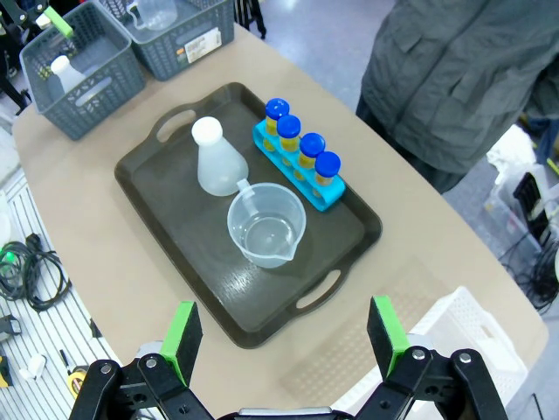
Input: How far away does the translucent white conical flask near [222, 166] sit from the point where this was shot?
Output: 44.7 cm.
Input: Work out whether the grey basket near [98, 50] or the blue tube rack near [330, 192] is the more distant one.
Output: The grey basket.
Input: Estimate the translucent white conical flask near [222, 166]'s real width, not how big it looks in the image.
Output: 6.1 cm.
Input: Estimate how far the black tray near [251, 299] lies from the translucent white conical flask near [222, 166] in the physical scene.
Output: 20.0 cm.
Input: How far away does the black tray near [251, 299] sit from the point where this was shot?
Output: 46.2 cm.
